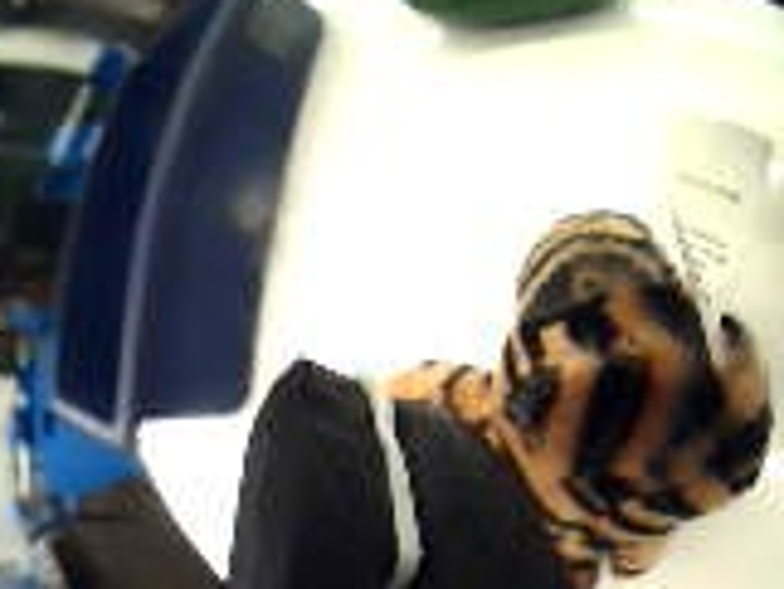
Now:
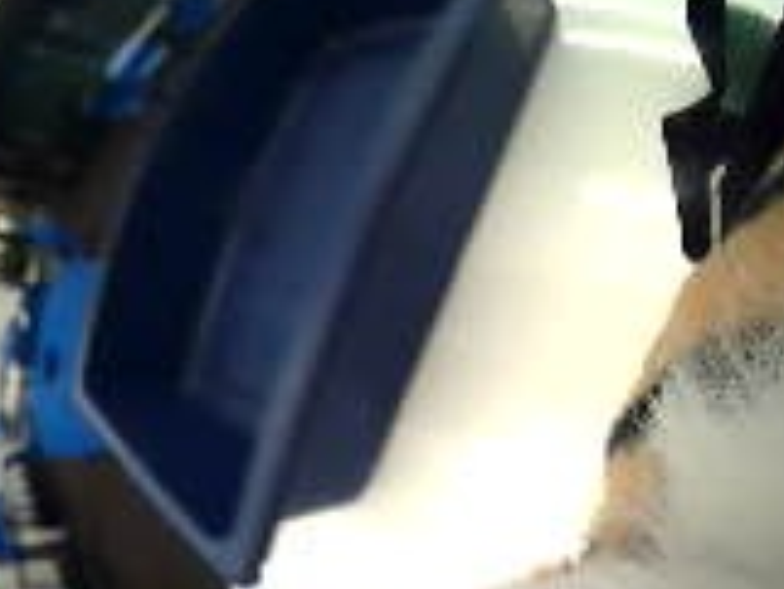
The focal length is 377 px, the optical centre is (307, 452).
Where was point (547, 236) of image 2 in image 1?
[317, 167]
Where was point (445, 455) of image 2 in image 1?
[284, 348]
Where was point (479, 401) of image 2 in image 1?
[295, 299]
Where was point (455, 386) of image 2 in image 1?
[280, 297]
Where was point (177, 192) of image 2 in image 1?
[89, 235]
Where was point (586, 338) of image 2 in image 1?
[351, 219]
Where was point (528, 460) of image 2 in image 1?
[334, 323]
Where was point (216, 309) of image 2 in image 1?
[135, 313]
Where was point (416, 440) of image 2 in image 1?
[265, 347]
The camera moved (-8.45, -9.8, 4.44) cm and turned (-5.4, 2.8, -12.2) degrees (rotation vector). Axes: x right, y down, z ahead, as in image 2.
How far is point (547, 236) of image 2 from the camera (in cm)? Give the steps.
Match in image 1: (317, 167)
Lens distortion: too large to triangulate
Depth ≈ 15.7 cm
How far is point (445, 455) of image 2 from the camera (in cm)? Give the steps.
Match in image 1: (284, 348)
Lens distortion: small
Without the rotation = (284, 348) rotated by (5.4, -2.8, 12.2) degrees = (292, 304)
Shift in x = 292 - 445 = -153 px
Pixels from centre = 292 - 307 = -15 px
Depth = (focal length * move right - pixels from centre * move ahead) / shift = (377 * (-8.45) - (-15) * 4.44) / (-153) = (-3185.65 - (-66.6)) / (-153) = -3119.05 / (-153) = 20.4 cm
